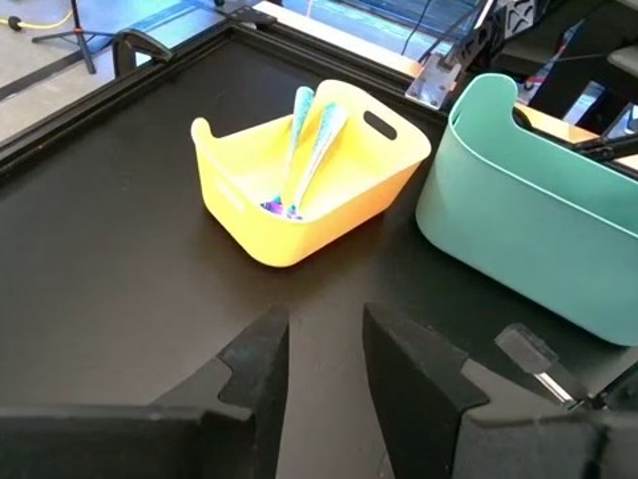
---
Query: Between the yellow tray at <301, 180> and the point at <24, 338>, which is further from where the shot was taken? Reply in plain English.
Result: My answer is the yellow tray at <301, 180>.
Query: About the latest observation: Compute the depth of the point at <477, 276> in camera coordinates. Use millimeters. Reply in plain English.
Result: Somewhere near 422mm.
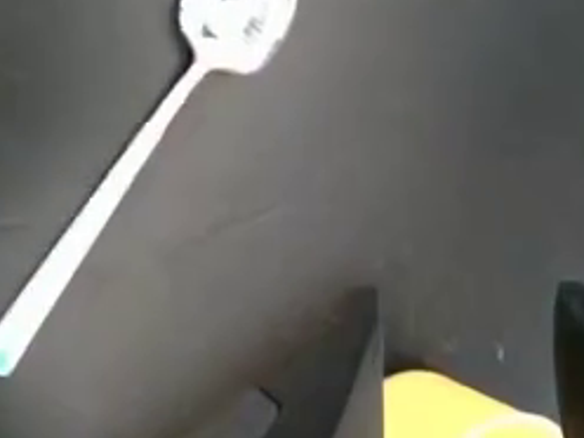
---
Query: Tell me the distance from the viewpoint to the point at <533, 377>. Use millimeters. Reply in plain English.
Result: Close to 370mm.
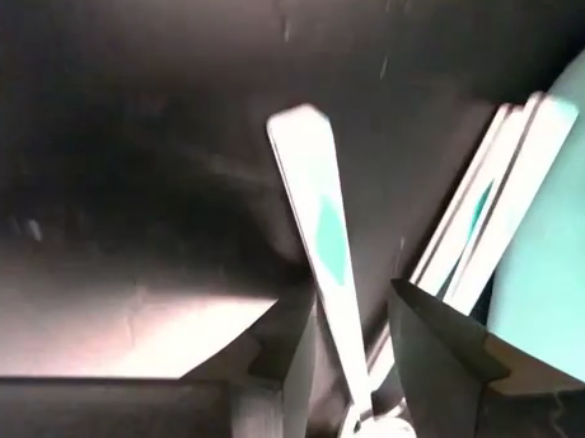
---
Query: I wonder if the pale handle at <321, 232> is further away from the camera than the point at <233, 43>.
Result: Yes.
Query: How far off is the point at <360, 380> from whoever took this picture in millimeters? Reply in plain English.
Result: It's about 129mm away.
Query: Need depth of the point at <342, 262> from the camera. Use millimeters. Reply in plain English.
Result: Around 107mm.
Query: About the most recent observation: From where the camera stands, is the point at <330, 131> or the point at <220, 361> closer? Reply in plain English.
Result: That's the point at <220, 361>.
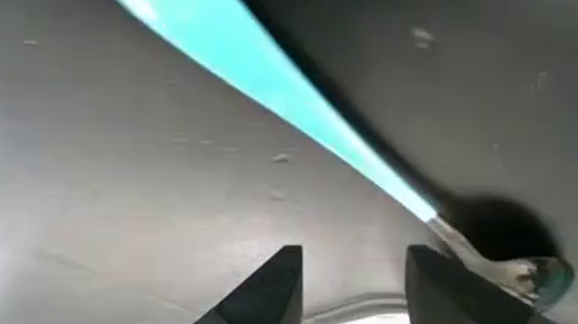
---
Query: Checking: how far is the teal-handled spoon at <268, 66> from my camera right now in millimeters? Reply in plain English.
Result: About 114mm from the camera.
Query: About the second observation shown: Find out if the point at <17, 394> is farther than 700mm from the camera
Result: No.
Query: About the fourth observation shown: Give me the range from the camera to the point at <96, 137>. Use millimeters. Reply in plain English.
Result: Maybe 123mm.
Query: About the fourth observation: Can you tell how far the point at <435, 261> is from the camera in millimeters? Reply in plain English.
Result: Its depth is about 94mm.
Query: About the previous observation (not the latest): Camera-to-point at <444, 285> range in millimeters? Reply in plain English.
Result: About 130mm from the camera.
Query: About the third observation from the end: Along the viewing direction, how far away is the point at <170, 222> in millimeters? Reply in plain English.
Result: Close to 295mm.
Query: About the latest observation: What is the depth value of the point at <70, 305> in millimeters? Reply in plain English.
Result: 156mm or so.
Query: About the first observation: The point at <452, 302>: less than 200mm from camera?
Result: No.
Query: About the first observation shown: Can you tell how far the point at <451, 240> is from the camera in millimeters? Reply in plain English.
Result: That's 412mm.
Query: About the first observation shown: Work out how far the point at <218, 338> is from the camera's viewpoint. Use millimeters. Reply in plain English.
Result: It's about 306mm away.
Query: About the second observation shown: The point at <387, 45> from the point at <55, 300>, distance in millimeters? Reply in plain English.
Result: approx 158mm
